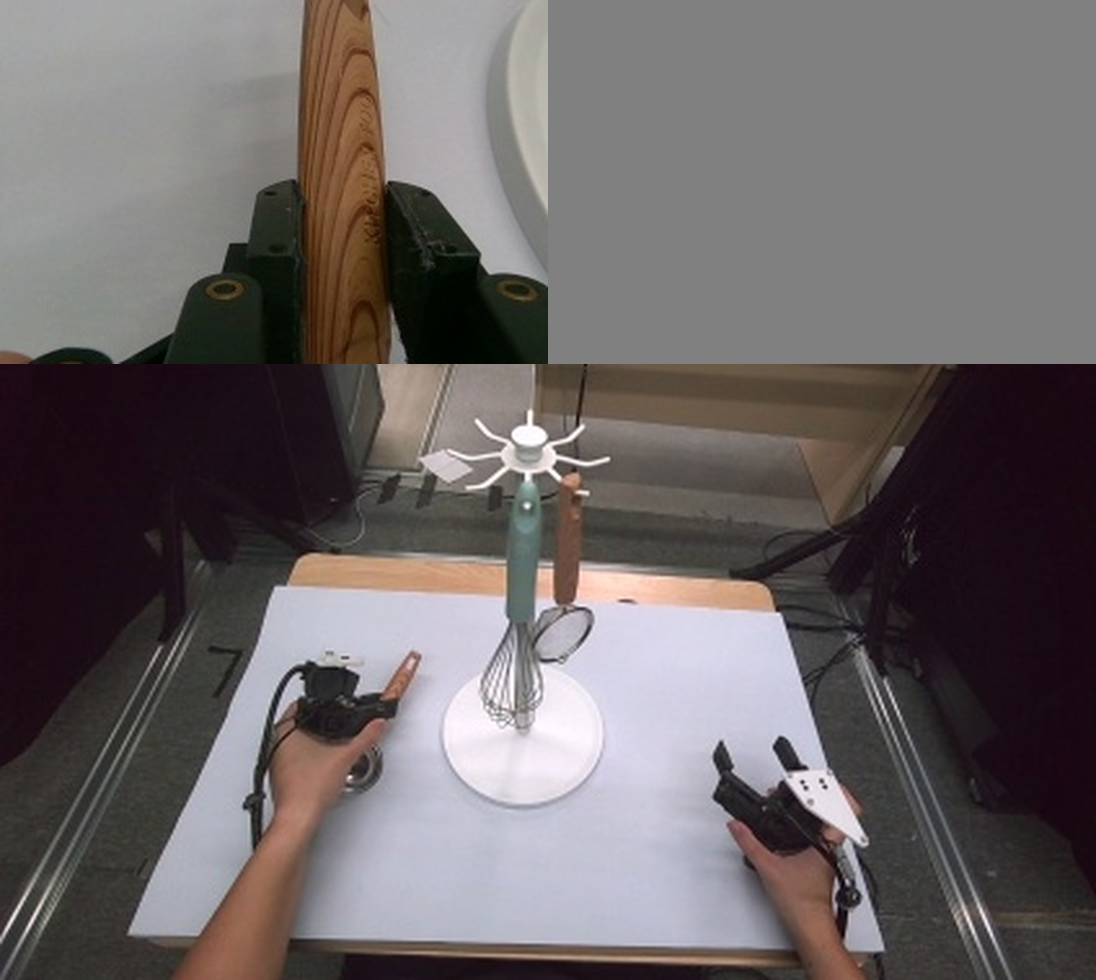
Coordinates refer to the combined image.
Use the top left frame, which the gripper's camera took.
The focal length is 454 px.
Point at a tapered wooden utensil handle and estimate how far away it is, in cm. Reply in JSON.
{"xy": [347, 223], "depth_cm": 9.6}
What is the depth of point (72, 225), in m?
0.126
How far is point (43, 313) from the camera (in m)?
0.116
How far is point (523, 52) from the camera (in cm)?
16.6
